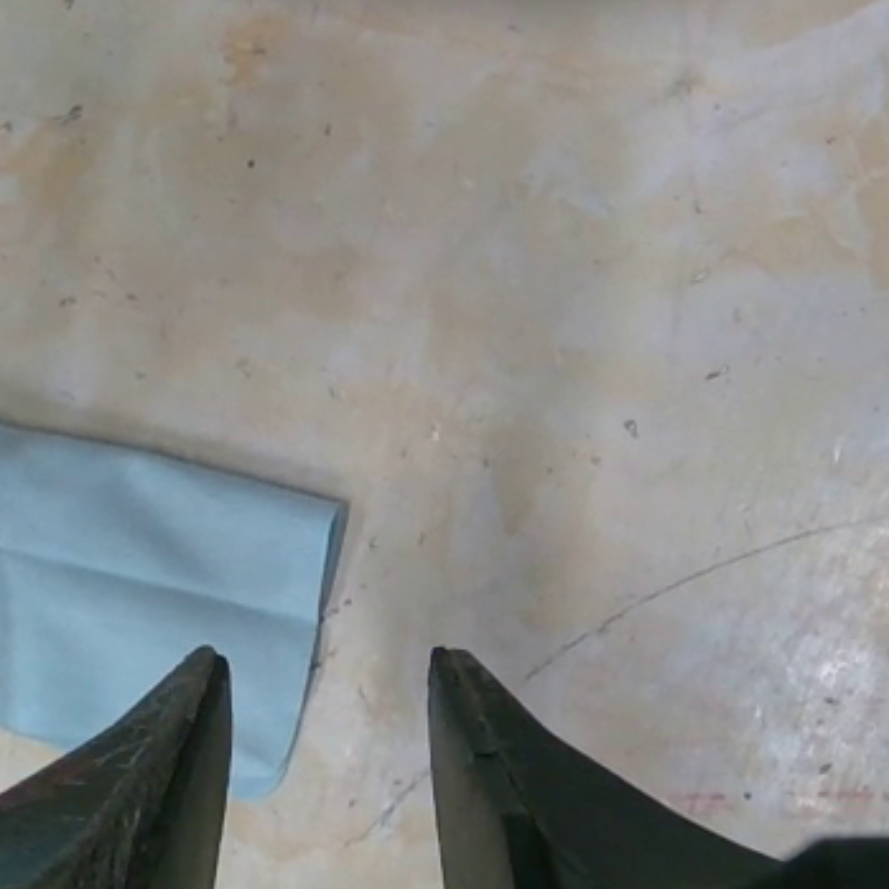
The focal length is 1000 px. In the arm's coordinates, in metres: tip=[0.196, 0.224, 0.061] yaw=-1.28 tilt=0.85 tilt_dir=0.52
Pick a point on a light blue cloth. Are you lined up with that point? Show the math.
Light blue cloth: at (16, 579)
Where the gripper would land if lowered straight down: (403, 619)
Gap right in the image: about -0.086 m
Gap up in the image: about 0.006 m
Image right, in the arm's axes = (cos(yaw), sin(yaw)) = (cos(-1.28), sin(-1.28)) = (0.287, -0.958)
Image up, in the arm's axes = (-sin(yaw), cos(yaw)) = (0.958, 0.287)
Move = gap right * image right + gap up * image up = -0.086 * (0.287, -0.958) + 0.006 * (0.958, 0.287) = (-0.019, 0.084) m
New position = tip + move = (0.196, 0.224) + (-0.019, 0.084) = (0.177, 0.308) m
Distance to move = sqrt((-0.019)^2 + 0.084^2) = 0.086 m
Lined up (within 0.02 m)? 0.086 >= 0.02, so no
